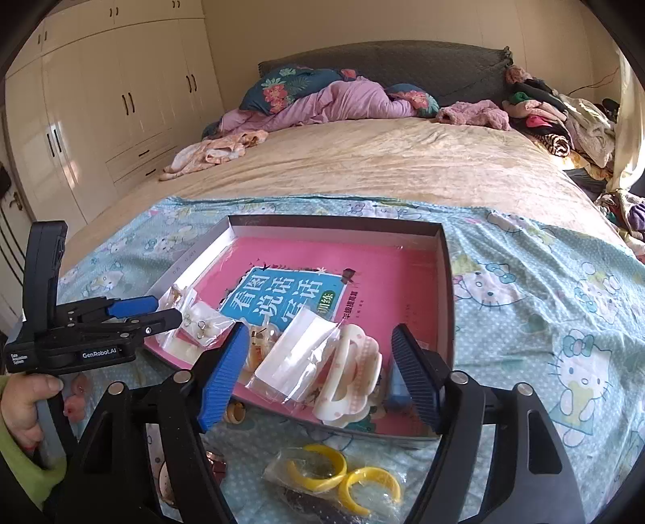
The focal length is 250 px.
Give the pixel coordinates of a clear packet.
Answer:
[294, 355]

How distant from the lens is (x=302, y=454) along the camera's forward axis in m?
0.12

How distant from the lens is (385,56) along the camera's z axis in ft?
4.35

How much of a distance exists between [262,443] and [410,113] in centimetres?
150.0

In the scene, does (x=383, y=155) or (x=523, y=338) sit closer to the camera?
(x=523, y=338)

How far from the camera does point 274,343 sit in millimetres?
179

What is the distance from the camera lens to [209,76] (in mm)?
2011

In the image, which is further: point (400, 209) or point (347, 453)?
point (400, 209)

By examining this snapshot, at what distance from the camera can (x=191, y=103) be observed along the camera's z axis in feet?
6.41

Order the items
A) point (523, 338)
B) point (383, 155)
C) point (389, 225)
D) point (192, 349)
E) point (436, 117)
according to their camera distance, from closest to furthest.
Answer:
point (523, 338) → point (192, 349) → point (389, 225) → point (383, 155) → point (436, 117)

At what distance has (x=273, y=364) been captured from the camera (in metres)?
0.17

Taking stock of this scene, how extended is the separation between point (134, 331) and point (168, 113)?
2617 mm

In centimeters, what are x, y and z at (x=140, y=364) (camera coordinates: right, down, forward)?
(-18.8, 10.4, 19.1)

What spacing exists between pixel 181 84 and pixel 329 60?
1536mm

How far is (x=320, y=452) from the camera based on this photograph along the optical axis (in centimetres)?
12.7

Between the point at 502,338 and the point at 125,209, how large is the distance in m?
1.12

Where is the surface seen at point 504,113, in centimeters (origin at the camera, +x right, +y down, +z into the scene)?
(98.0, -80.5, 85.1)

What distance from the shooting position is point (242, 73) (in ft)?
6.47
